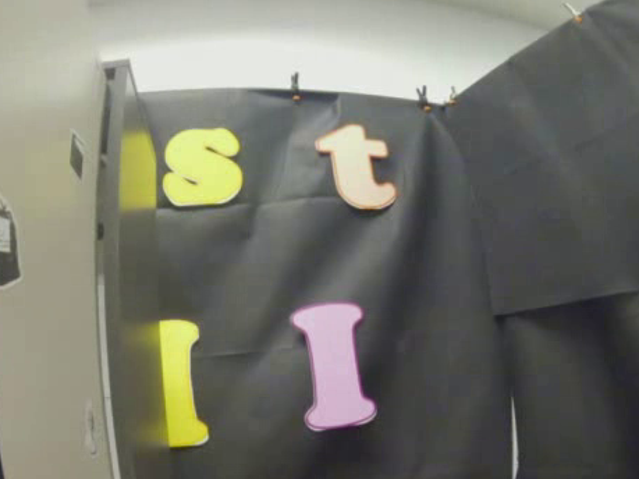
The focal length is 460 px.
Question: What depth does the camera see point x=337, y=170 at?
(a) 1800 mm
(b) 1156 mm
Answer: (b)

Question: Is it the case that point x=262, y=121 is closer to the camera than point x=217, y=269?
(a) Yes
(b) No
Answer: (b)

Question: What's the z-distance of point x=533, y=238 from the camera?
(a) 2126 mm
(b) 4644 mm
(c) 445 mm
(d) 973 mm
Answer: (d)

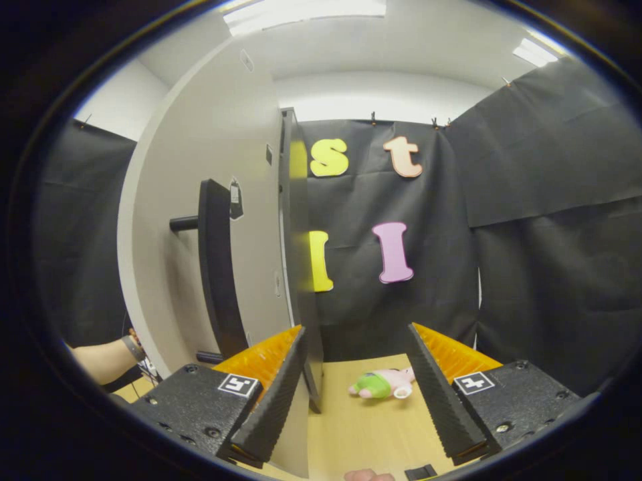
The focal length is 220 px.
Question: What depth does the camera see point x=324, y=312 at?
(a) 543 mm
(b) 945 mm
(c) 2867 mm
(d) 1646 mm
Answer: (b)

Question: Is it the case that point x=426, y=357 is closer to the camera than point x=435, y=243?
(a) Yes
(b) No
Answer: (a)

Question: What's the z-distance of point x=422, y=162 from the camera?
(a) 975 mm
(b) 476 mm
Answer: (a)

